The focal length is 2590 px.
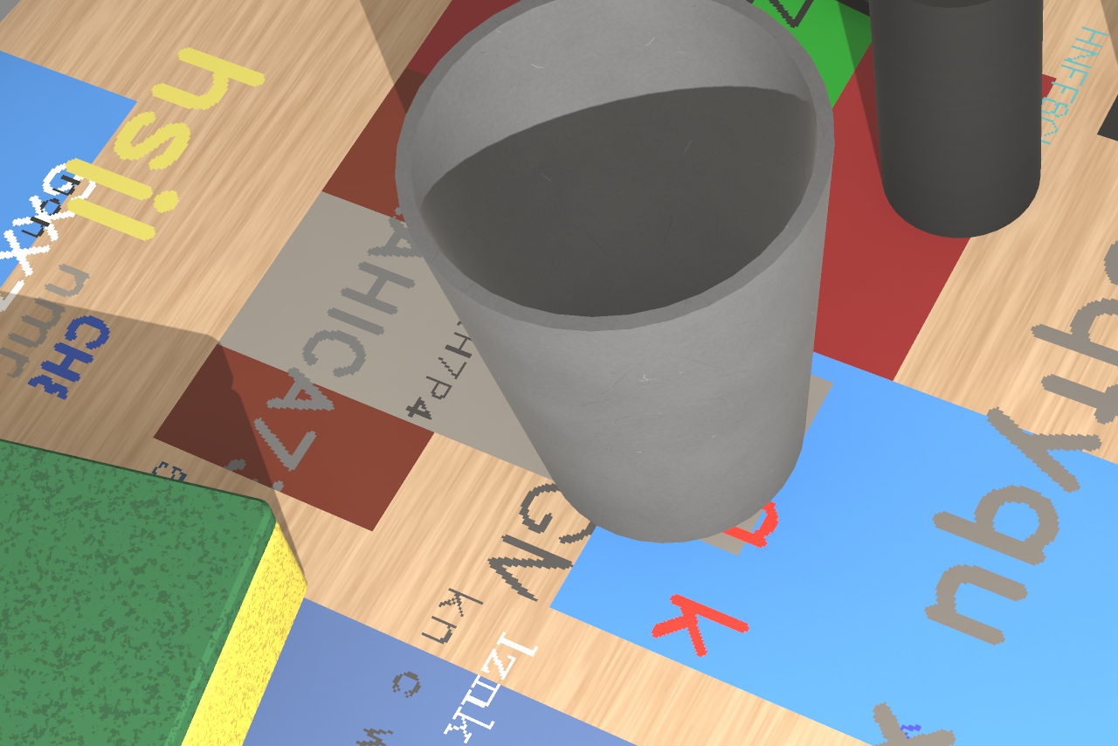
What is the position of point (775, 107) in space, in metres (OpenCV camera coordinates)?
(0.041, -0.050, 0.490)

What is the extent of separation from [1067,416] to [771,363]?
8.7 cm

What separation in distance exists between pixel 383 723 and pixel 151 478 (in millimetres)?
68

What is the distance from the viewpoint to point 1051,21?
59.4 cm

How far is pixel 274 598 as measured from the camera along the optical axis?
0.525 m

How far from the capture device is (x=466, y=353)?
1.868ft

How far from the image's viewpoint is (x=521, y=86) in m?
0.500

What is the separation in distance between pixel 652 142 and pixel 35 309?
0.161m

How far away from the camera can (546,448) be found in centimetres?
51.4

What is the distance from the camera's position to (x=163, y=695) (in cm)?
49.6

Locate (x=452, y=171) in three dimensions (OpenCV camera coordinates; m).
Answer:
(-0.020, -0.038, 0.493)

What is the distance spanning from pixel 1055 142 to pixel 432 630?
0.177 metres

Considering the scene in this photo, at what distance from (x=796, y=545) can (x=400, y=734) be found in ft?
0.294

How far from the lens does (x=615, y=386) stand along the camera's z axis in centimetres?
46.8

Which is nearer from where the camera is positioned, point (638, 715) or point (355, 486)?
point (638, 715)

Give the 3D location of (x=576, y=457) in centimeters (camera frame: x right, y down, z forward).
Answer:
(0.3, 1.6, 50.5)

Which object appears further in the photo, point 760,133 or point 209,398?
point 209,398

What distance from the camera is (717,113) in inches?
19.93

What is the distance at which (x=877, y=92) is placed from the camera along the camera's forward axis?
0.545 m

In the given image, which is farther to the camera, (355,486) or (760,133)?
(355,486)

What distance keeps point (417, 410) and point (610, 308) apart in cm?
4.8
